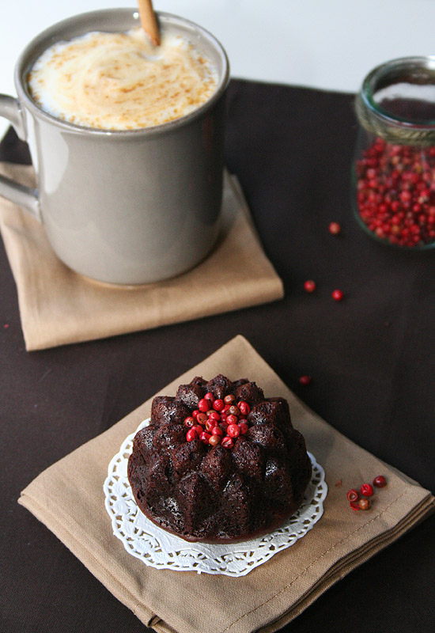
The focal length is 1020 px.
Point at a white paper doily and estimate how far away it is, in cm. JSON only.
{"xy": [200, 553], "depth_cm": 42.8}
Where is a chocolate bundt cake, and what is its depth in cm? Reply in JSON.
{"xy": [218, 462], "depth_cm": 41.8}
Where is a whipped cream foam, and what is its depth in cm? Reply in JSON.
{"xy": [121, 80], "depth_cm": 48.1}
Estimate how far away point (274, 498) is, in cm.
42.6
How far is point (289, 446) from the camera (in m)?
0.434
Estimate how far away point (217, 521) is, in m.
0.425
